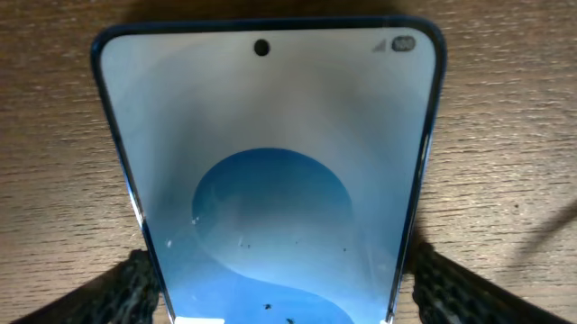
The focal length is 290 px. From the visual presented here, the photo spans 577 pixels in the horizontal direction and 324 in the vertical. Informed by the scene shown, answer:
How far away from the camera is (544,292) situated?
101mm

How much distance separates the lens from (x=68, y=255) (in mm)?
100

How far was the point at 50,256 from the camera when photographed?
10.0 cm

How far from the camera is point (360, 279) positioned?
87 mm

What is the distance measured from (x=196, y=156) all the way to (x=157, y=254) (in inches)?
1.43

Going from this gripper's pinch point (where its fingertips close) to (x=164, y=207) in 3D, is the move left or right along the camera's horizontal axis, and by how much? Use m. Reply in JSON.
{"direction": "left", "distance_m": 0.032}

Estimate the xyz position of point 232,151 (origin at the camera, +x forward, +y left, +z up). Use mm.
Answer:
(69, 13, 3)

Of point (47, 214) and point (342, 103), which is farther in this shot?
point (47, 214)

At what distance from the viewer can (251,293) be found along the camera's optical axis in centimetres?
9.0

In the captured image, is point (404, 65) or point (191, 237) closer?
point (404, 65)

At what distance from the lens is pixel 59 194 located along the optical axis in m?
0.089

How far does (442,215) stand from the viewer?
8.8 cm

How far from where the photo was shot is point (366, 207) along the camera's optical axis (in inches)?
2.96

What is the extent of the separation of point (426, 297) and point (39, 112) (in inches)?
4.77

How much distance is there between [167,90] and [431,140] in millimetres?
65

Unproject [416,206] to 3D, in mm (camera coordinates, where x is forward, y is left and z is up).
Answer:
(77, -34, -12)

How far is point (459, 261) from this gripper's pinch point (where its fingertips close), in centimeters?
5.7

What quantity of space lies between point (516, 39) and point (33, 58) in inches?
4.50

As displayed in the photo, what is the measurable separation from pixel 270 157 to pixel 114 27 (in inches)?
1.80

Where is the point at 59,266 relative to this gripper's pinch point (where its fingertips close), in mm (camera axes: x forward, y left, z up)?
(7, 80, -3)

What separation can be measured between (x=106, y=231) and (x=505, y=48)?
4.84 inches

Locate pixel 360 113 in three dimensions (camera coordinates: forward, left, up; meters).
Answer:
(0.064, -0.016, 0.011)

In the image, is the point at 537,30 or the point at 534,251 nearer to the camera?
the point at 537,30

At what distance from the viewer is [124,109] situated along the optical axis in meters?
0.066
